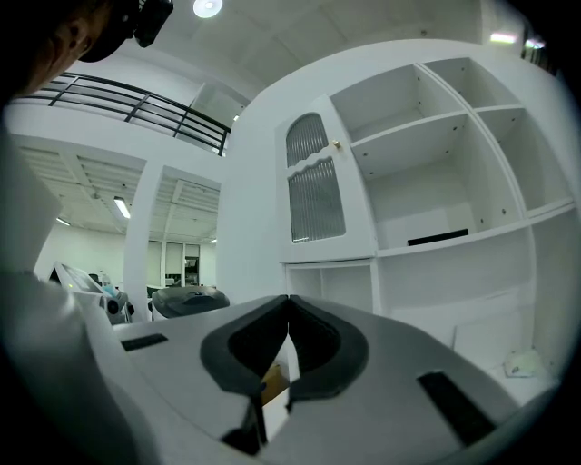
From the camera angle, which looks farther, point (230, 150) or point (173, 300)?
point (230, 150)

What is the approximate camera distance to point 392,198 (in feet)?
1.520

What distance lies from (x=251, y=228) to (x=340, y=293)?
78.2cm

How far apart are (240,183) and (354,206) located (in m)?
1.283

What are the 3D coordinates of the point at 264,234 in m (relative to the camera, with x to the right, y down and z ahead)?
(-0.184, 0.034, 0.935)

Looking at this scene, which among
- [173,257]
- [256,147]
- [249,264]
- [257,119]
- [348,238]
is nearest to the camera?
[348,238]

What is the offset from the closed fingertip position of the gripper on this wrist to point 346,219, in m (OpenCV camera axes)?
(0.145, -0.079, 0.225)

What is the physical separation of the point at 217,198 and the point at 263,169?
1694 mm

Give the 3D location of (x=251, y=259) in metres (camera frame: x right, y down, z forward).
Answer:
(-0.305, 0.223, 1.006)

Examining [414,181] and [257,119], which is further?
[257,119]

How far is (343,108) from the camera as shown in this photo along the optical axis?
47.1cm

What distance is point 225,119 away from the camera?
2.751 meters

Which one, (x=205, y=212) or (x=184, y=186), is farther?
(x=205, y=212)

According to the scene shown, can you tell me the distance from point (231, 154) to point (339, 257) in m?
2.064

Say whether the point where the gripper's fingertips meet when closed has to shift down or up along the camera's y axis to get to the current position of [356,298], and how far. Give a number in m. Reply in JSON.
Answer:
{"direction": "down", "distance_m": 0.224}

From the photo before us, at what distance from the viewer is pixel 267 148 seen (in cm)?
109.0

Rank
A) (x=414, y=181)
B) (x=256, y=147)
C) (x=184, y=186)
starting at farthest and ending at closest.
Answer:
(x=184, y=186)
(x=256, y=147)
(x=414, y=181)

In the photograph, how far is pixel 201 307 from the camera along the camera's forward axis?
0.668 m

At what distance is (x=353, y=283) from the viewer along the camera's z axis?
1.672 feet

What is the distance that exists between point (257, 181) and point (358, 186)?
95.2cm

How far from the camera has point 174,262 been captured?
4593 millimetres

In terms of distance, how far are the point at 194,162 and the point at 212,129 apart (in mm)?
974

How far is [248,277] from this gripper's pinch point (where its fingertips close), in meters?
1.001

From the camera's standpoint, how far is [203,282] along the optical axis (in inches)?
196.71

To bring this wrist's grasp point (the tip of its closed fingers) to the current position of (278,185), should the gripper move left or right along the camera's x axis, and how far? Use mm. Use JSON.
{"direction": "left", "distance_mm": 44}

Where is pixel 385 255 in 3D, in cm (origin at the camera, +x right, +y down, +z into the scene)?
(22.0, 6.1, 28.3)

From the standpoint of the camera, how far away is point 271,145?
3.427 feet
